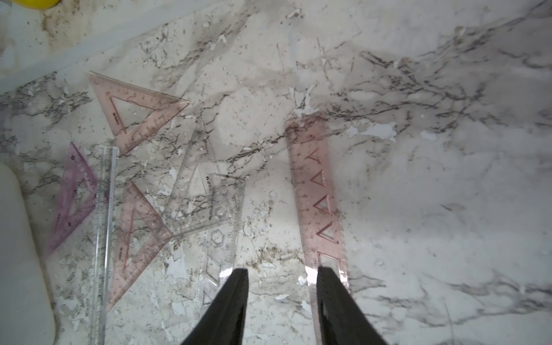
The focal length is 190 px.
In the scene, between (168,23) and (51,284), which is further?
(51,284)

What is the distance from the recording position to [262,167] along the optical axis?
0.156 m

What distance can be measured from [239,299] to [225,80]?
0.147 metres

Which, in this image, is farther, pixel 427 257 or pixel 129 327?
pixel 129 327

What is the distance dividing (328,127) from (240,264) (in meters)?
0.126

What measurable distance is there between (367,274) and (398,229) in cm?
3.8

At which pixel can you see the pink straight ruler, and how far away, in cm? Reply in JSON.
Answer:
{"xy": [313, 191], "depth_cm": 14.8}

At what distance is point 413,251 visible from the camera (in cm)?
13.4

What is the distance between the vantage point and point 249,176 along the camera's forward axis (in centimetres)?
15.9

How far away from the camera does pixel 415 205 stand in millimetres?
133

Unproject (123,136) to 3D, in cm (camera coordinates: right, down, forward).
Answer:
(-14.9, -3.1, 18.6)

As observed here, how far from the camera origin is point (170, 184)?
0.177 m

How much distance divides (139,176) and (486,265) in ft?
0.916

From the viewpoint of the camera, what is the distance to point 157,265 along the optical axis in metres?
0.184

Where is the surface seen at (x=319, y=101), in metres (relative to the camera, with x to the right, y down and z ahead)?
(0.031, -0.048, 0.144)

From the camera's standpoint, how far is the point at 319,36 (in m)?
0.143

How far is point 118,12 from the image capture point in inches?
6.49

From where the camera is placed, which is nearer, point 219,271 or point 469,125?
point 469,125
